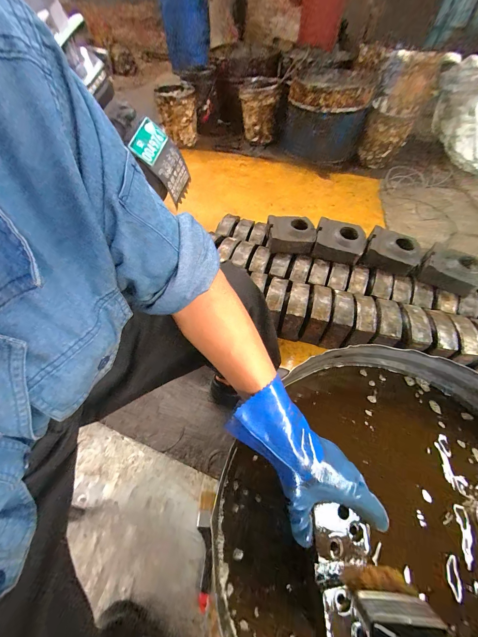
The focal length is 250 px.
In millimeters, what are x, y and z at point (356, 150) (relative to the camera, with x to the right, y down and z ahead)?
(868, -1244, 1855)

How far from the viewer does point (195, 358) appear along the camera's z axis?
433 mm

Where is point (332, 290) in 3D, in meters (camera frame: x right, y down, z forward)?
(0.343, -0.104, 0.915)

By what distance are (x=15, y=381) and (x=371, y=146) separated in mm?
2338

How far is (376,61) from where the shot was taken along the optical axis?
1717 millimetres

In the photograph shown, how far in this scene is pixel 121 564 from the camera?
23.09 inches

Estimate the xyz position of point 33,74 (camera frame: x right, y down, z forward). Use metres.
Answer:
(-0.123, -0.146, 0.150)

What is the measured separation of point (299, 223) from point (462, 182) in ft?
5.707

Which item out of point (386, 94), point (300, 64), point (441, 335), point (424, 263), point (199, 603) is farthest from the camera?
point (300, 64)

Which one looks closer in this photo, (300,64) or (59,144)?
(59,144)

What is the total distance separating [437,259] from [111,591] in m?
1.343

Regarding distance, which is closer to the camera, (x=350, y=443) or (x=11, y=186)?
(x=11, y=186)

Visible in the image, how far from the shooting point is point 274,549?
0.387 m

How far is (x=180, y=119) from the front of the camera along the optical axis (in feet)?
6.824

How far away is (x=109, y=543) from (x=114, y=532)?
21 millimetres

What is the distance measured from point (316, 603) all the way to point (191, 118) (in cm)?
270.1

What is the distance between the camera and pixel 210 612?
1.743 feet

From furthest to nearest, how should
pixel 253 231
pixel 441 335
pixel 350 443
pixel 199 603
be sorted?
pixel 253 231
pixel 441 335
pixel 199 603
pixel 350 443

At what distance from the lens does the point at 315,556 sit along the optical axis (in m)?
0.311

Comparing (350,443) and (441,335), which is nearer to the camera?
(350,443)

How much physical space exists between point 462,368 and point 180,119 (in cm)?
255.3

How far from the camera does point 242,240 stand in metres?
1.112

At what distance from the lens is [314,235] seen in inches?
38.83
